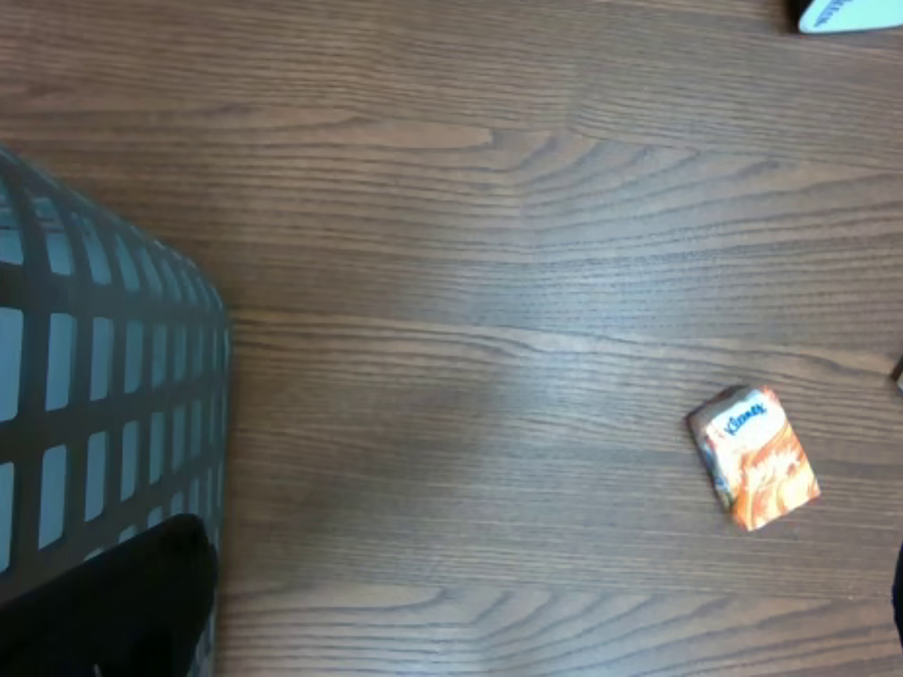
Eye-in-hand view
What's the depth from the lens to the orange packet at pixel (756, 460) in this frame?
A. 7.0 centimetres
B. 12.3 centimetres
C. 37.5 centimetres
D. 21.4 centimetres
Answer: C.
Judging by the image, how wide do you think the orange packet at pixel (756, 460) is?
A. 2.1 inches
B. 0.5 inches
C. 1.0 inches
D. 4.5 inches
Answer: A.
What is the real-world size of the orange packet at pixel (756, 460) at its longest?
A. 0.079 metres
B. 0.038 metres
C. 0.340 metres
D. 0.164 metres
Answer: A.
